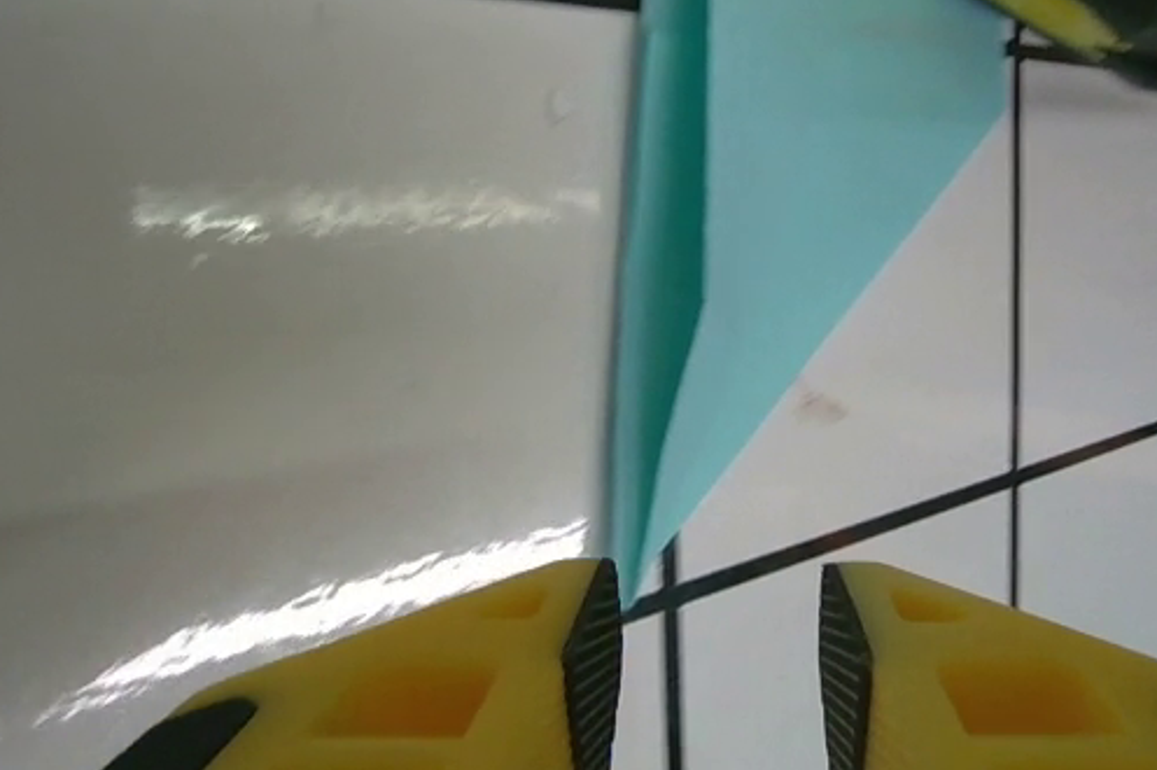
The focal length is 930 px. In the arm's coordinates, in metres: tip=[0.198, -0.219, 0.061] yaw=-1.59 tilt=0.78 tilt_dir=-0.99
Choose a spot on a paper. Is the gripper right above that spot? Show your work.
Paper: pixel (822, 75)
Where the gripper would land: (485, 483)
Error right in the picture ≈ 0.069 m
Error up in the picture ≈ 0.066 m
Picture right, in the arm's axes = (cos(yaw), sin(yaw)) = (cos(-1.59), sin(-1.59)) = (-0.019, -1.000)
Picture up, in the arm's axes = (-sin(yaw), cos(yaw)) = (1.000, -0.019)
Move = error right × picture right + error up × picture up = 0.069 × (-0.019, -1.000) + 0.066 × (1.000, -0.019) = (0.065, -0.070) m
New position = tip + move = (0.198, -0.219) + (0.065, -0.070) = (0.263, -0.289) m
Distance to move = √(0.065² + (-0.070)²) = 0.096 m
Lined up (within 0.02 m)? 0.096 ≥ 0.02, so no
